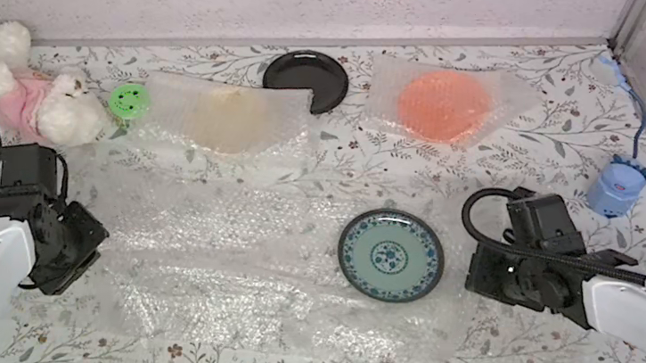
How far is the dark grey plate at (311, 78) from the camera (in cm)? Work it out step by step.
Edges: (275, 60), (347, 96)
Real span: about 14.1 cm
Apparent span = sqrt((347 - 275)^2 + (96 - 60)^2) = 80 px
Focal length: about 660 px
Distance = focal length * real span / apparent span = 660 * 14.1 / 80 = 116.3 cm
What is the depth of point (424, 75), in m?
1.149
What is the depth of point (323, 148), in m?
1.087
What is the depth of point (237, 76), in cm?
119.0
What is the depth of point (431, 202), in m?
1.026
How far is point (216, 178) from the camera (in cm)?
104.9
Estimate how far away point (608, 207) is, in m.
0.990
